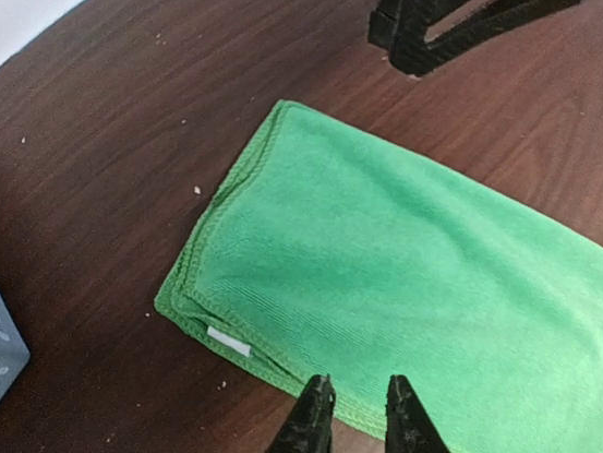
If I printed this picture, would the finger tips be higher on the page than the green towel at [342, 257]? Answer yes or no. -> No.
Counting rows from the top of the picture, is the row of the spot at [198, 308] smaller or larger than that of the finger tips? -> The row number is smaller for the spot at [198, 308].
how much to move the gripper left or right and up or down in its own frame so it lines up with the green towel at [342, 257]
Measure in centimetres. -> You'd move 0.8cm to the left and 2.0cm down.
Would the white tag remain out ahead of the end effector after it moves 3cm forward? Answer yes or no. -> yes
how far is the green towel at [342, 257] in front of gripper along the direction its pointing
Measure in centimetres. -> 10.3cm from the fingertips.
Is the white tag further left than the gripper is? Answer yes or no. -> yes
